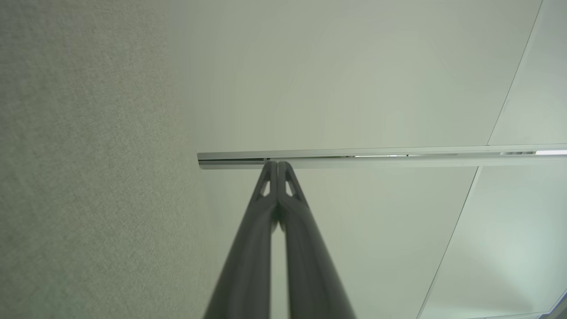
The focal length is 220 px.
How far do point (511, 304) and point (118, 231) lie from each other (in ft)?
5.87

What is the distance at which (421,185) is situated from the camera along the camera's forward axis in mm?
800

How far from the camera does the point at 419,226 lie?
0.87 m

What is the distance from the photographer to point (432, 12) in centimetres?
57.8

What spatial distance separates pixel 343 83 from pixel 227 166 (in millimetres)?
479

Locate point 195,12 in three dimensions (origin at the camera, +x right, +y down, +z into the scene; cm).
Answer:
(-23.6, -36.0, 56.3)

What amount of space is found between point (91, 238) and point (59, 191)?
0.159 feet

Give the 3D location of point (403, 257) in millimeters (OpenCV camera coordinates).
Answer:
(524, 478, 939)

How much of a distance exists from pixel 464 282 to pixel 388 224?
1.846 ft

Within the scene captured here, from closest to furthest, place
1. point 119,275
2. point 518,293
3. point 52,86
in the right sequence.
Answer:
point 52,86
point 119,275
point 518,293

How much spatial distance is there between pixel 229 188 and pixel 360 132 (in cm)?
51.1

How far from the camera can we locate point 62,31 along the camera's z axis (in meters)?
0.15

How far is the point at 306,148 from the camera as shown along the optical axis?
0.75m

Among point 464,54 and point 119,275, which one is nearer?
point 119,275

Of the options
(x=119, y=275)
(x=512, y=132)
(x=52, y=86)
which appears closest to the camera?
(x=52, y=86)

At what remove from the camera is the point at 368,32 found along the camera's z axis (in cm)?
59.7

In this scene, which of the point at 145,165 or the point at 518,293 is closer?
the point at 145,165

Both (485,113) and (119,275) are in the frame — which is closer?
(119,275)

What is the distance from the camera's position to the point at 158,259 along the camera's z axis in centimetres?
25.9

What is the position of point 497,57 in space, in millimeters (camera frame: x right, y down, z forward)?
(644, -276, 631)

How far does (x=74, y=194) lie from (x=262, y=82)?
0.55 m

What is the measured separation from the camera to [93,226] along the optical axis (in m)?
0.17

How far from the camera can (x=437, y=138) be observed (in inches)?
29.09
